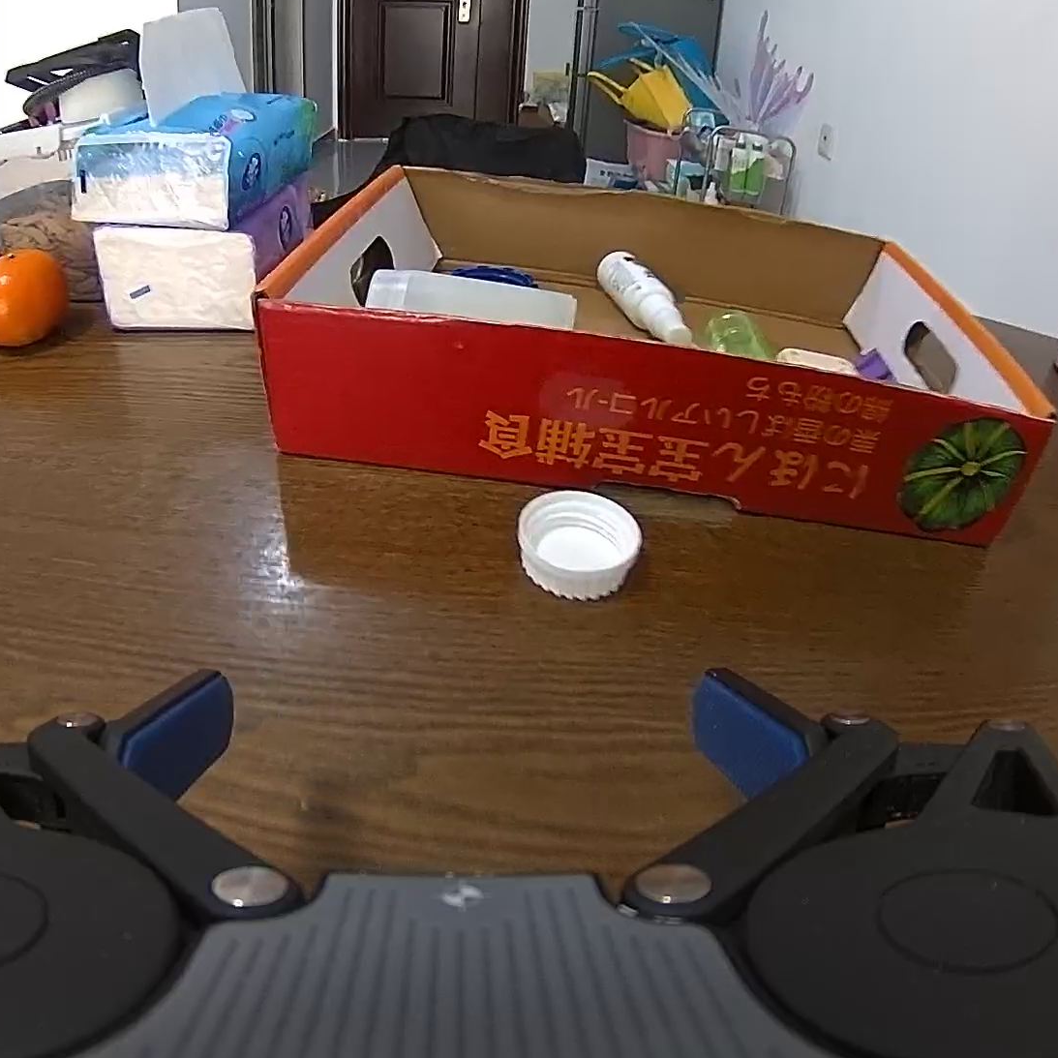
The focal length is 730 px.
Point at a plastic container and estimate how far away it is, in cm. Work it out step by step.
Position in the image: (396, 290)
Edges: (368, 286), (575, 310)
Size in pixels = √((575 - 368)² + (310 - 286)²) = 208 px
True size ≈ 8.3 cm
Depth = focal length · true size / size in pixels = 730 · 8.3 / 208 = 29.1 cm
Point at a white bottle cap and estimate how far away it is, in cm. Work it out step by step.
Position in the image: (578, 539)
Edges: (520, 545), (640, 545)
Size in pixels = 640 - 520 = 120 px
True size ≈ 4.1 cm
Depth = focal length · true size / size in pixels = 730 · 4.1 / 120 = 24.9 cm
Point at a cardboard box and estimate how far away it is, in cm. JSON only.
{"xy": [594, 405], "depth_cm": 25.5}
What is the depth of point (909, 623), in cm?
23.2
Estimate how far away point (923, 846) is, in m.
0.06
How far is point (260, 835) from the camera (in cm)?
16.7
